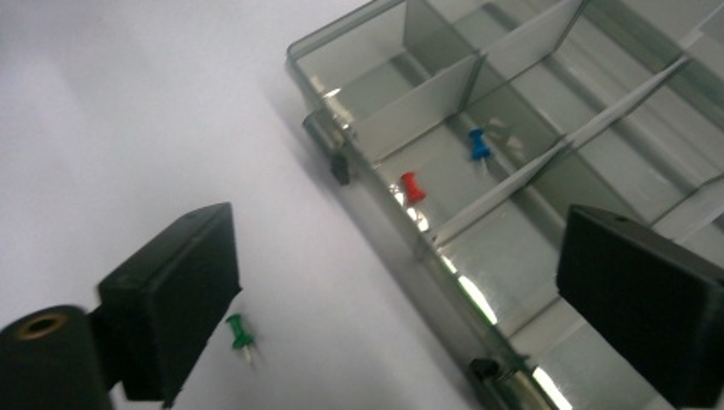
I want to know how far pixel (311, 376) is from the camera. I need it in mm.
150 mm

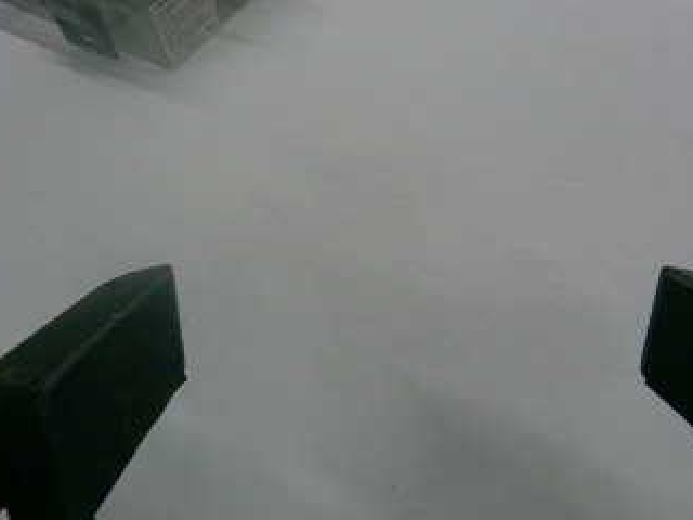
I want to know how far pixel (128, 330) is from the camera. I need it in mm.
74 mm

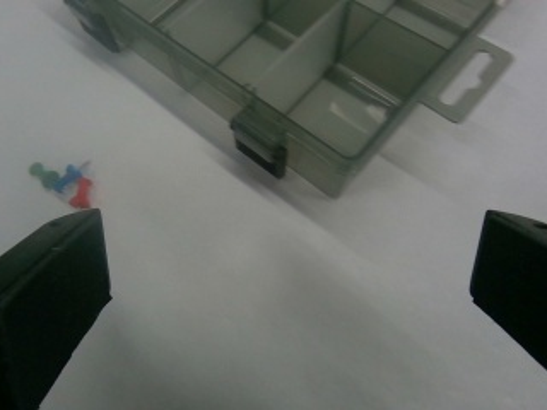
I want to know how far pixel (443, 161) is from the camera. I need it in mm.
176 mm

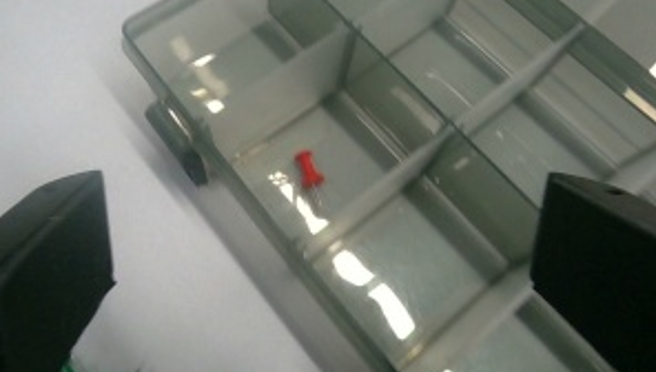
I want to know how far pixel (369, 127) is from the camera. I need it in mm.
196 mm

